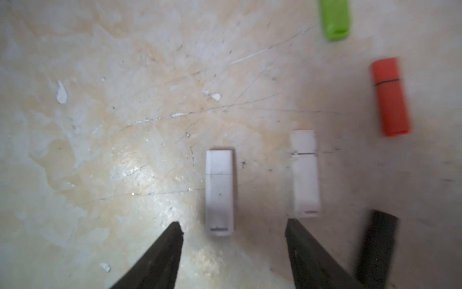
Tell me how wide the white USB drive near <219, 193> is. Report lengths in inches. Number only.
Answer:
0.9
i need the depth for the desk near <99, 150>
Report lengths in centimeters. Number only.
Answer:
12.3
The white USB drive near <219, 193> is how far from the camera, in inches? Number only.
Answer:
4.8
